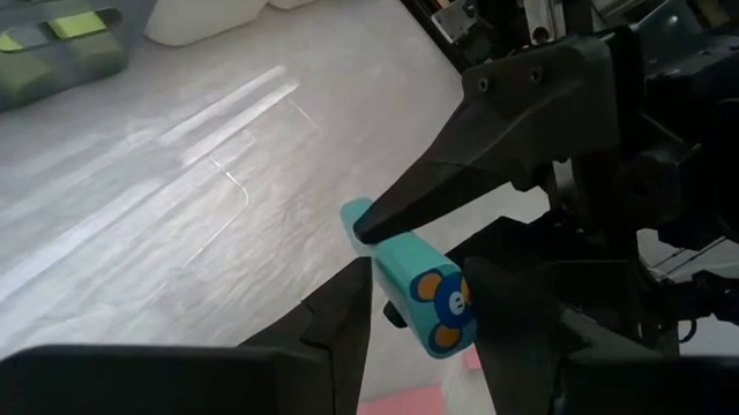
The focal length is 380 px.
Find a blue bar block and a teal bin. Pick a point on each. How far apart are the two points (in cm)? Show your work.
Blue bar block: at (417, 276), depth ≈ 9.7 cm
Teal bin: at (67, 38), depth ≈ 18.5 cm
Gap in the image plane ≈ 19.4 cm
Depth gap = 18.5 - 9.7 = 8.8 cm
Straight-line distance = √(gap in the image plane² + depth gap²) = √(19.4² + 8.8²) = 21.3 cm
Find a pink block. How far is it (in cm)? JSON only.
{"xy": [468, 361], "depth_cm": 34.3}
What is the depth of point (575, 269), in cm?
12.3
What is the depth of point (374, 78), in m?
0.432
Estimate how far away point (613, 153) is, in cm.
12.5
